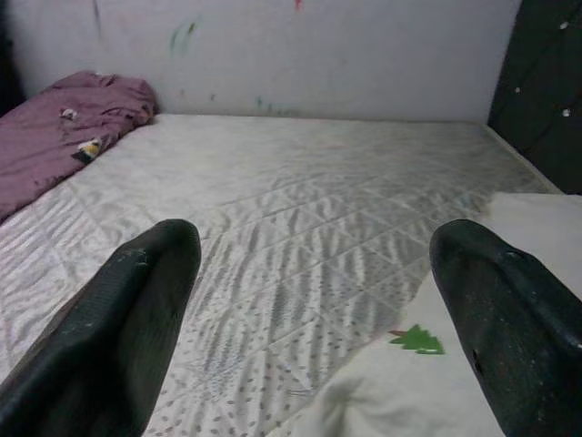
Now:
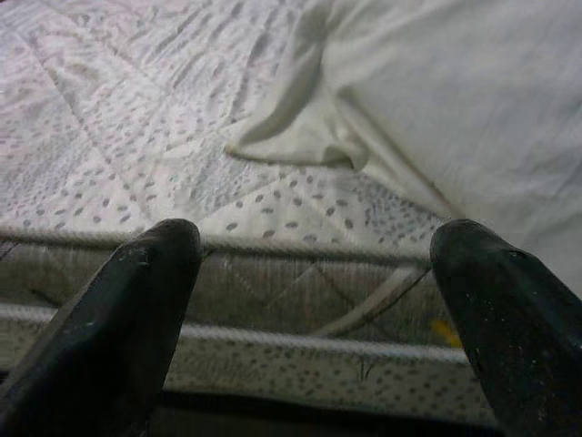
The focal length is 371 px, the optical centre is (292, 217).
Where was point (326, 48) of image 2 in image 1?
[349, 415]
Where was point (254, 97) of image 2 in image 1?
[277, 394]
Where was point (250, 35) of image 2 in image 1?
[268, 286]
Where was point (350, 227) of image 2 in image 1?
out of view
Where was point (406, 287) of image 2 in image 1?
out of view
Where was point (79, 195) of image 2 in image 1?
out of view
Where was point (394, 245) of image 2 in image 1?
out of view
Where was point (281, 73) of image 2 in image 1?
[309, 422]
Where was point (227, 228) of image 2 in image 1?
out of view
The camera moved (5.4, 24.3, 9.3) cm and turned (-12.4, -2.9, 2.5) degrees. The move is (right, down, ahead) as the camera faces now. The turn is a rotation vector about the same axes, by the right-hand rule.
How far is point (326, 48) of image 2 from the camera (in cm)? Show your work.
Same point in image 1: (349, 415)
Lens distortion: small
Corrected for the turn = (349, 415) rotated by (12.4, 2.9, -2.5) degrees = (369, 320)
Shift in y = 320 − 48 = 272 px
Pixels from centre = 320 − 217 = 103 px
Depth = (focal length × move down − pixels from centre × move ahead) / shift = (371 × 24.3 − 103 × 9.3) / 272 = (9015.3 − 957.9) / 272 = 8057.4 / 272 = 29.6 cm
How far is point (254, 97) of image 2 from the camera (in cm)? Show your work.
Same point in image 1: (277, 394)
Lens distortion: small
Corrected for the turn = (277, 394) rotated by (12.4, 2.9, -2.5) degrees = (302, 303)
Shift in y = 303 − 97 = 206 px
Pixels from centre = 303 − 217 = 86 px
Depth = (focal length × move down − pixels from centre × move ahead) / shift = (371 × 24.3 − 86 × 9.3) / 206 = (9015.3 − 799.8) / 206 = 8215.5 / 206 = 39.9 cm
